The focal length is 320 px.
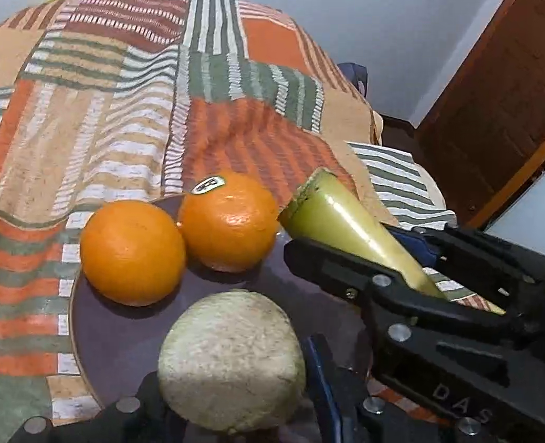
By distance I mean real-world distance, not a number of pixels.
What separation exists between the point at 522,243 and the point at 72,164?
139.7 centimetres

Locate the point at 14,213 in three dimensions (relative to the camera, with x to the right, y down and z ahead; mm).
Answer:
(-190, -13, 184)

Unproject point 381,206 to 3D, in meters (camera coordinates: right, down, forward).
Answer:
(0.115, -0.018, 0.329)

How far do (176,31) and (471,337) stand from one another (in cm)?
52.5

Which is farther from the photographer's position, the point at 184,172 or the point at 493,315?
the point at 184,172

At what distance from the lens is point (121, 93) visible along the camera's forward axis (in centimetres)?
32.0

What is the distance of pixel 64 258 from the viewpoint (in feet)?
0.57

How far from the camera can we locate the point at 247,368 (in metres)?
0.08

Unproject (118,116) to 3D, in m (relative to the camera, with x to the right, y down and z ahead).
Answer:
(-0.149, -0.108, 0.282)

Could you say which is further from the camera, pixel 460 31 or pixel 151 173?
pixel 460 31

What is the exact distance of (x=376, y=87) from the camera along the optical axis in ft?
5.86

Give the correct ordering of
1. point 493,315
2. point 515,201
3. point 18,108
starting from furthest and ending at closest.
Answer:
point 515,201 → point 18,108 → point 493,315

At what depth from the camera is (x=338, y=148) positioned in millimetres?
373

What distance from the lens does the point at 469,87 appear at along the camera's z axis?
167.3cm

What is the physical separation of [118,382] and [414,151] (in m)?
2.23

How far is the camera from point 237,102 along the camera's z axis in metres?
0.35

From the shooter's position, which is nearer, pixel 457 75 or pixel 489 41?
pixel 489 41

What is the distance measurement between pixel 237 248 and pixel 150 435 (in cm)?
13.7

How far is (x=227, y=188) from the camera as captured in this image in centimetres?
19.9

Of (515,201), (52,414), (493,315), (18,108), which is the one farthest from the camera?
(515,201)

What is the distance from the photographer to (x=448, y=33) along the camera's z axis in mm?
1538

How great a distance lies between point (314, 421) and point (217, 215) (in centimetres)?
13.4

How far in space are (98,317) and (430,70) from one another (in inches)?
88.63
